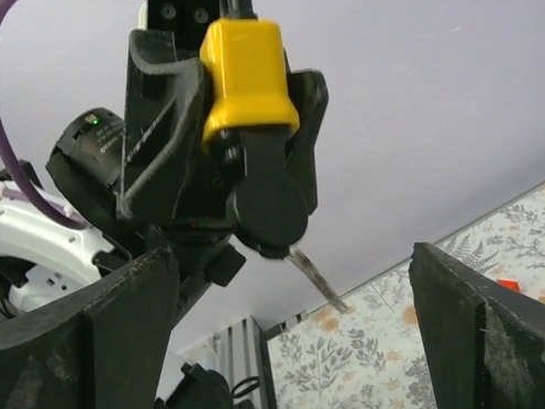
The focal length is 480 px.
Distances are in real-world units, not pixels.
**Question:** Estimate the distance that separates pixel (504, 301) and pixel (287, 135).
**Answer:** 7.4 centimetres

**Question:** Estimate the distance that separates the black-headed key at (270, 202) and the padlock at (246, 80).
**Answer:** 3.8 centimetres

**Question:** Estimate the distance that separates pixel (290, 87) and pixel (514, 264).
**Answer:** 58.2 centimetres

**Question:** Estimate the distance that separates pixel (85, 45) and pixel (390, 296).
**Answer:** 57.7 centimetres

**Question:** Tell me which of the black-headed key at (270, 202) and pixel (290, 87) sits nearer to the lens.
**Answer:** The black-headed key at (270, 202)

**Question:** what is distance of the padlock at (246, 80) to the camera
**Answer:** 13.7 centimetres

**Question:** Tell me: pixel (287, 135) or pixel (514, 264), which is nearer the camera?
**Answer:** Pixel (287, 135)

